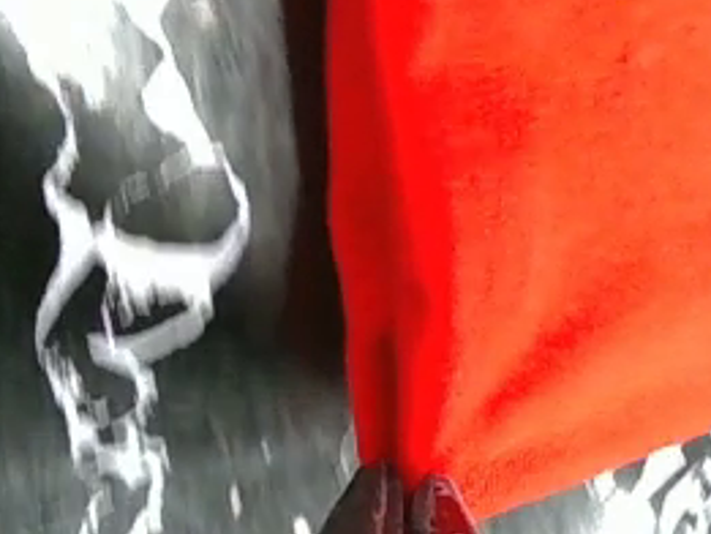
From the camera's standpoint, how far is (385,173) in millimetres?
145

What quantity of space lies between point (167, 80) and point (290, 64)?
0.02 meters

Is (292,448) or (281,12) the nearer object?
(281,12)

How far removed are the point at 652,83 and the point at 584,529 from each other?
89 mm

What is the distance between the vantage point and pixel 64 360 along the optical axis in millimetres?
140

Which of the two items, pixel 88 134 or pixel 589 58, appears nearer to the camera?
pixel 88 134

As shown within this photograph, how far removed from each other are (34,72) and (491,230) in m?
0.07

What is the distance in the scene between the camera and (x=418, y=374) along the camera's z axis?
15.2 cm

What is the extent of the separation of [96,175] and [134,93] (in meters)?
0.01

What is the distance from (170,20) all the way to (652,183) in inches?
3.10

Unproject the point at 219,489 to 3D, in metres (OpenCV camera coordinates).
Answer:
(-0.020, 0.034, 0.159)

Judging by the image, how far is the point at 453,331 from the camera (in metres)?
0.15

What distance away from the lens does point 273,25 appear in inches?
5.36

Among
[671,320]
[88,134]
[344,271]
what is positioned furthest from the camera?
[671,320]

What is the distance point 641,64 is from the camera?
0.16 meters

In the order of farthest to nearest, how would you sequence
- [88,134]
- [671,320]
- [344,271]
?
[671,320] → [344,271] → [88,134]

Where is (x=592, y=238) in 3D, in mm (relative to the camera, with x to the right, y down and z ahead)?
(37, -4, 164)

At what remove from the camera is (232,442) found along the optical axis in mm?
157

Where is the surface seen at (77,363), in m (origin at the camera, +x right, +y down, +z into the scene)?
(-0.036, 0.013, 0.141)

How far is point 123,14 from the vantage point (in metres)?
0.13

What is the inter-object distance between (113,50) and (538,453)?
0.304 feet

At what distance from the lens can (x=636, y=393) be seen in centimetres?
17.9
